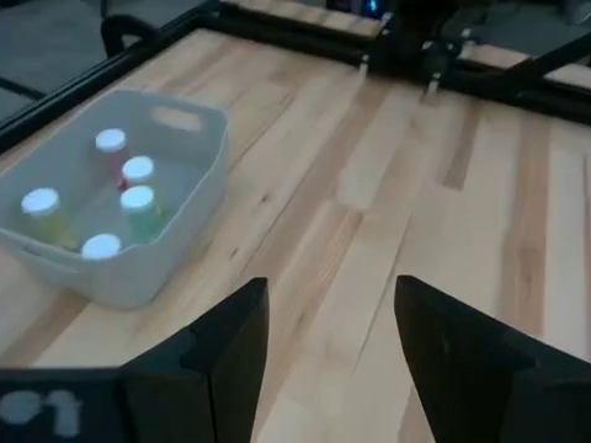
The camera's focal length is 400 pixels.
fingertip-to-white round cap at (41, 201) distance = 12 inches
